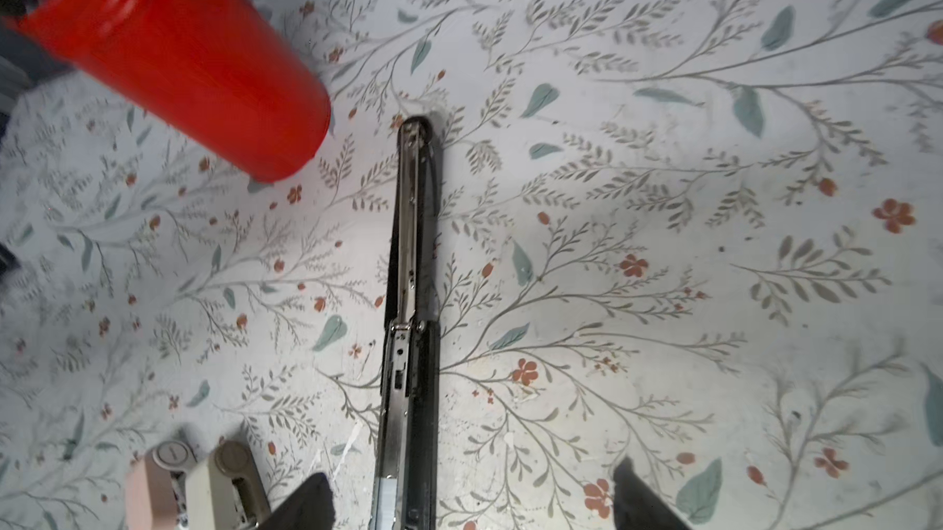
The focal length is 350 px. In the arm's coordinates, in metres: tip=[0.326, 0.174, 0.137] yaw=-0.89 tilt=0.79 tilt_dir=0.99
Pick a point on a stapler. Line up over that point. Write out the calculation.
Stapler: at (406, 367)
Where the gripper would land: (532, 441)
Error right in the picture ≈ -0.072 m
Error up in the picture ≈ 0.042 m
Picture right, in the arm's axes = (cos(yaw), sin(yaw)) = (cos(-0.89), sin(-0.89)) = (0.629, -0.777)
Picture up, in the arm's axes = (-sin(yaw), cos(yaw)) = (0.777, 0.629)
Move = error right × picture right + error up × picture up = -0.072 × (0.629, -0.777) + 0.042 × (0.777, 0.629) = (-0.013, 0.082) m
Goal = tip + move = (0.326, 0.174) + (-0.013, 0.082) = (0.313, 0.256) m
Length of the move = √((-0.013)² + 0.082²) = 0.083 m
Lined up already (within 0.02 m)? 0.083 ≥ 0.02, so no
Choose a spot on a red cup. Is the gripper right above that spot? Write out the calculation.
Red cup: at (207, 78)
Where the gripper would land: (532, 441)
Error right in the picture ≈ -0.187 m
Error up in the picture ≈ 0.212 m
Picture right, in the arm's axes = (cos(yaw), sin(yaw)) = (cos(-0.89), sin(-0.89)) = (0.629, -0.777)
Picture up, in the arm's axes = (-sin(yaw), cos(yaw)) = (0.777, 0.629)
Move = error right × picture right + error up × picture up = -0.187 × (0.629, -0.777) + 0.212 × (0.777, 0.629) = (0.047, 0.279) m
Goal = tip + move = (0.326, 0.174) + (0.047, 0.279) = (0.373, 0.453) m
Length of the move = √(0.047² + 0.279²) = 0.283 m
Lined up (within 0.02 m)? 0.283 ≥ 0.02, so no
